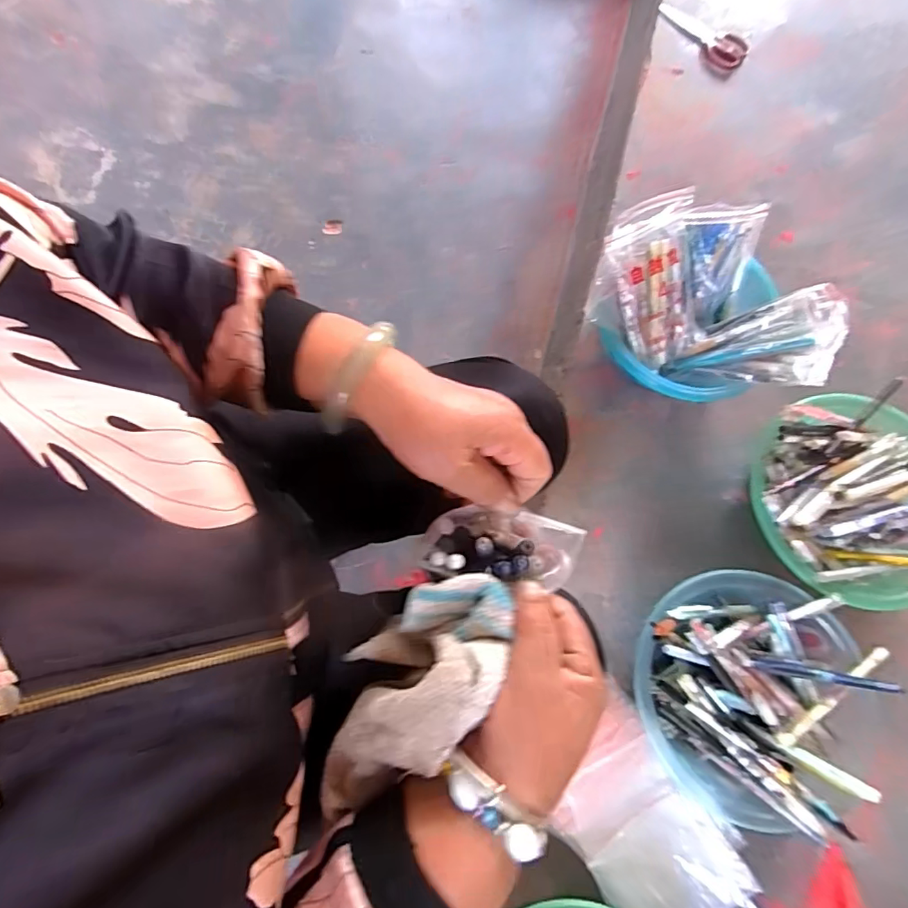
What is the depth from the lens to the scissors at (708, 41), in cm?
77.0
